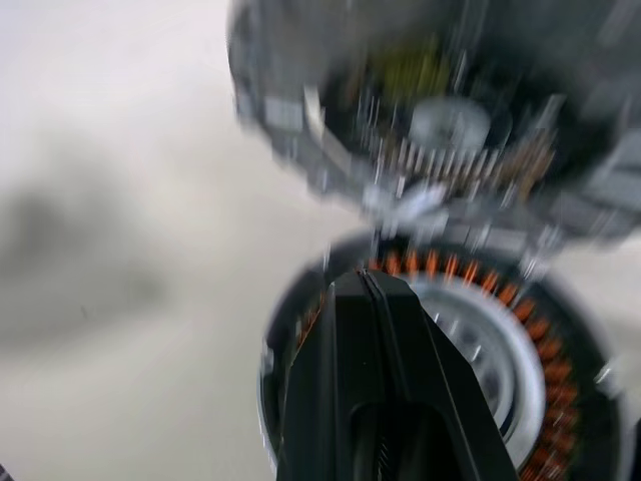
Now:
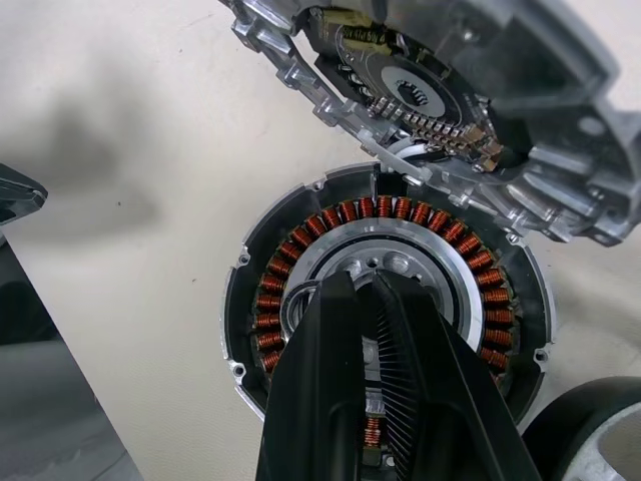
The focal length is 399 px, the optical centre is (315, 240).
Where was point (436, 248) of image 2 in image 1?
[461, 294]
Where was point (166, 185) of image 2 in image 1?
[137, 291]
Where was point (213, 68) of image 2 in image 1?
[163, 158]
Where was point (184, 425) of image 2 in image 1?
out of view
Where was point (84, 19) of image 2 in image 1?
[0, 129]
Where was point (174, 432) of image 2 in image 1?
out of view
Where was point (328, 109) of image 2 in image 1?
[330, 175]
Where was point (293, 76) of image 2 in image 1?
[297, 146]
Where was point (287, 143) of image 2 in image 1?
[264, 220]
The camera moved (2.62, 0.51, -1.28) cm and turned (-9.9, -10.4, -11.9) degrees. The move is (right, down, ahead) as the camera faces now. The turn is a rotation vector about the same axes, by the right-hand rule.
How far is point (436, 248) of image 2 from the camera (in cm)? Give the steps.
In image 1: (461, 294)
Lens distortion: small
Corrected for the turn = (461, 294) rotated by (9.9, 10.4, 11.9) degrees = (538, 265)
Parallax in x = 538 − 436 = 102 px
Pixels from centre = 538 − 315 = 223 px
Depth = (focal length × move right − pixels from centre × move ahead) ÷ parallax = (399 × 2.62 − 223 × (-1.28)) ÷ 102 = (1045.38 − (-285.44)) ÷ 102 = 1330.82 ÷ 102 = 13.0 cm
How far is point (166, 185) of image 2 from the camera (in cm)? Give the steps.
In image 1: (137, 291)
Lens distortion: small
Corrected for the turn = (137, 291) rotated by (9.9, 10.4, 11.9) degrees = (219, 193)
Parallax in x = 219 − 166 = 53 px
Pixels from centre = 219 − 315 = -96 px
Depth = (focal length × move right − pixels from centre × move ahead) ÷ parallax = (399 × 2.62 − (-96) × (-1.28)) ÷ 53 = (1045.38 − 122.88) ÷ 53 = 922.5 ÷ 53 = 17.4 cm
